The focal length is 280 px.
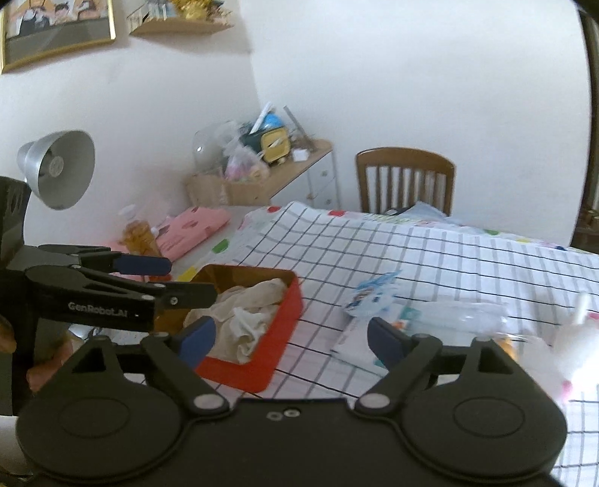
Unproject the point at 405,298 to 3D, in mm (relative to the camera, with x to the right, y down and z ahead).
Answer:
(169, 85, 417)

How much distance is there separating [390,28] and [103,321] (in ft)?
4.167

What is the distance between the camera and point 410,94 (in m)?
0.986

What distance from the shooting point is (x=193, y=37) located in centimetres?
83.3

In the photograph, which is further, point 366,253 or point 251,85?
point 251,85

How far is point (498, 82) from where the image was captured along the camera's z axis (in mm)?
771

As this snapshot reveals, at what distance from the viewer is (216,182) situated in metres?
0.844

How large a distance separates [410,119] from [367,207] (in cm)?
46.0

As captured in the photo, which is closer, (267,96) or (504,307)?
(504,307)

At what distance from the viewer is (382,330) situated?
114 millimetres

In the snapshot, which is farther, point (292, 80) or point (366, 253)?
point (292, 80)

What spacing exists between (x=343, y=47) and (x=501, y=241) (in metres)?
0.998

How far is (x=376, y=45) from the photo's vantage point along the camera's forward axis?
92.2cm

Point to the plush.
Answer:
(575, 338)

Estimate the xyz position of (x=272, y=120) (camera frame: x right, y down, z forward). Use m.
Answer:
(-0.120, -0.560, 1.195)

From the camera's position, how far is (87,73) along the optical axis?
520 mm

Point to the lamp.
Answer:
(57, 168)

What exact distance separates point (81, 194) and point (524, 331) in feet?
2.497

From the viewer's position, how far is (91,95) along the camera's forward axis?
22.12 inches
